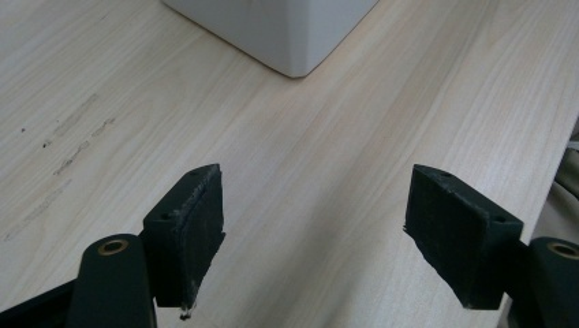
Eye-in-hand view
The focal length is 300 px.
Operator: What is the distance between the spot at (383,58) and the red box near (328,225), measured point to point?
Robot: not in frame
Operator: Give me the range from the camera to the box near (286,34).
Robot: roughly 17.0 centimeters
